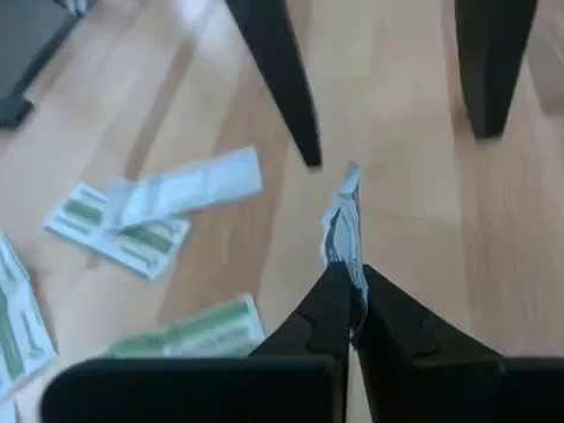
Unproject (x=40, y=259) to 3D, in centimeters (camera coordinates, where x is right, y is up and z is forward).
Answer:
(-12.9, -2.6, 21.7)

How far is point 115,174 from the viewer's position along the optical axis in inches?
9.43

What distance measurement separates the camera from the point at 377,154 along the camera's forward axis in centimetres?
19.3

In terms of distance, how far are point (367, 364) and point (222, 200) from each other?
0.137 m

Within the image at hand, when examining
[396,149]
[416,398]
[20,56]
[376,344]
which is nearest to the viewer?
[416,398]

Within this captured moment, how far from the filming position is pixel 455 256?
152mm

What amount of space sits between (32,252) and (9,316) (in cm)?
3.7

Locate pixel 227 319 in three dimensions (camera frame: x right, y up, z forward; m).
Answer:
(-0.023, -0.046, 0.166)

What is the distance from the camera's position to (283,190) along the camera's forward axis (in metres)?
0.197

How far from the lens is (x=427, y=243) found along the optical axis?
6.26 inches

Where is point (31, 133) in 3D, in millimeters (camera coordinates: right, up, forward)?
(-180, 56, 290)

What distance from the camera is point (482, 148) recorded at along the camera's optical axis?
6.99 inches

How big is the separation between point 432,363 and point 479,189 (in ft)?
0.444

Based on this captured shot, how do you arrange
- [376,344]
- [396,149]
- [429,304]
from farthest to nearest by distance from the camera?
[396,149] → [429,304] → [376,344]

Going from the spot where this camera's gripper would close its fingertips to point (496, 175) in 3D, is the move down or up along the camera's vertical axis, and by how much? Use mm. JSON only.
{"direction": "up", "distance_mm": 36}

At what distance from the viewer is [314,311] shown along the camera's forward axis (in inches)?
2.92

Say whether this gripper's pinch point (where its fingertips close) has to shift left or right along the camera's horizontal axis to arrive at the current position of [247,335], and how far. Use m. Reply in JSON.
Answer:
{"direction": "left", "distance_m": 0.035}

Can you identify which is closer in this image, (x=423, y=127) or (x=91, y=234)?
(x=423, y=127)

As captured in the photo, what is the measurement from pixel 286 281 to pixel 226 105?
0.437 ft

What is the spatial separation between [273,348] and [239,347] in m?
0.104

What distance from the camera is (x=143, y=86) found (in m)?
0.287

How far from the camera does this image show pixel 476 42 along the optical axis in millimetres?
78

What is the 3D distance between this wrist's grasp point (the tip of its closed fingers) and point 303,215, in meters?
0.080

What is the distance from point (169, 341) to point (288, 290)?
0.055m

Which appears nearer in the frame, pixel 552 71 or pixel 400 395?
pixel 400 395

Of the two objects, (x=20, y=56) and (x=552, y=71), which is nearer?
(x=552, y=71)

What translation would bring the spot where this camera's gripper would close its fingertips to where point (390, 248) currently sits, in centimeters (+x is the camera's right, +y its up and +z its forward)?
(2.7, 0.3, 5.5)
